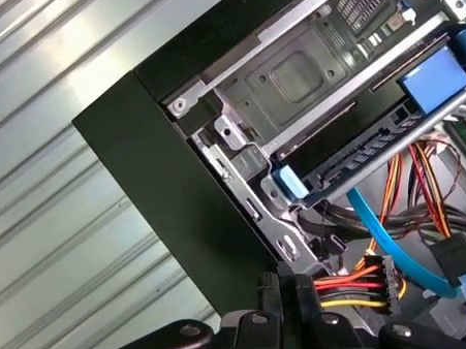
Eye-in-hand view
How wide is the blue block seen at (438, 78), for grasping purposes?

0.027 meters

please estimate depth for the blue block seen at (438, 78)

0.191 meters

